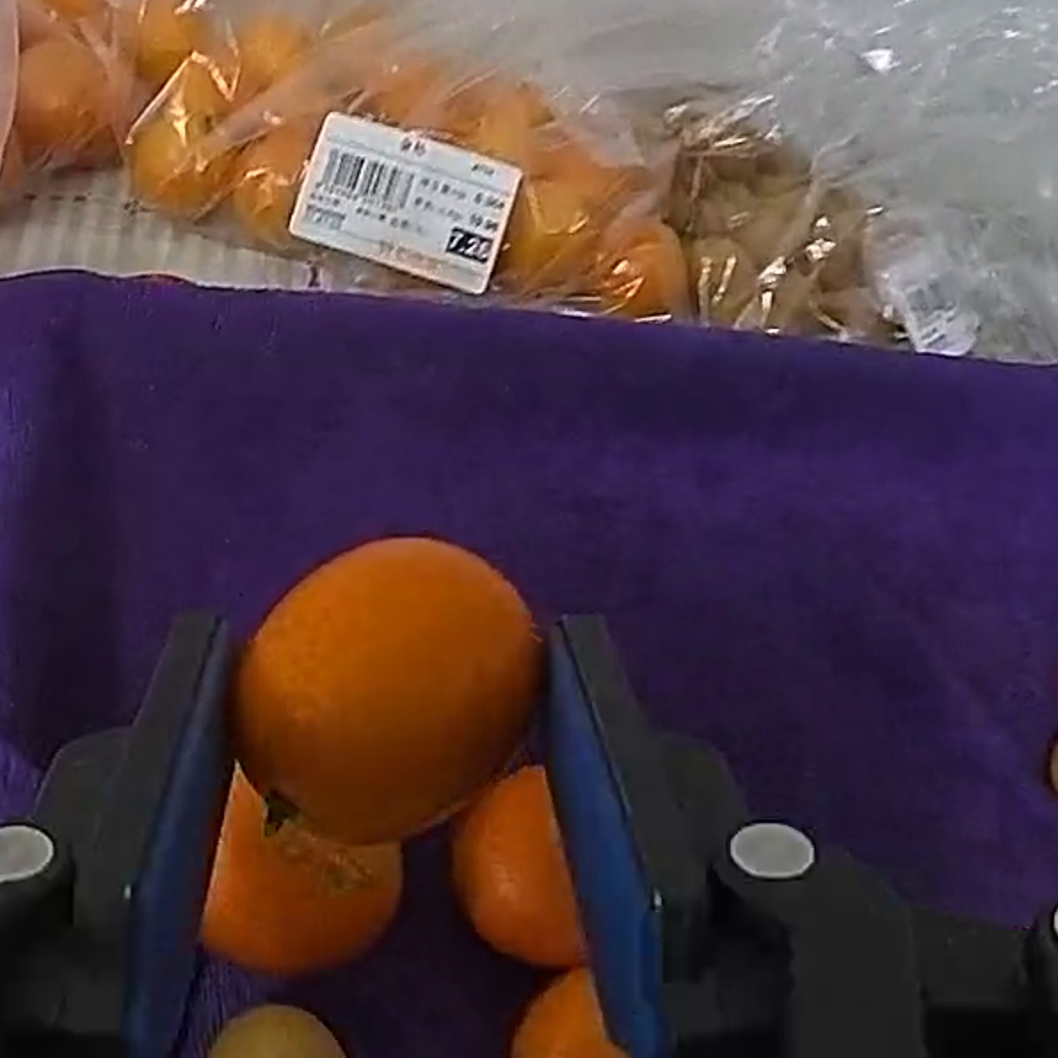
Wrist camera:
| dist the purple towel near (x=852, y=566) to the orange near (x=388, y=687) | 21 cm |
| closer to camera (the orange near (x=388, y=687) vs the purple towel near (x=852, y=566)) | The orange |
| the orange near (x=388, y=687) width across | 3 cm |
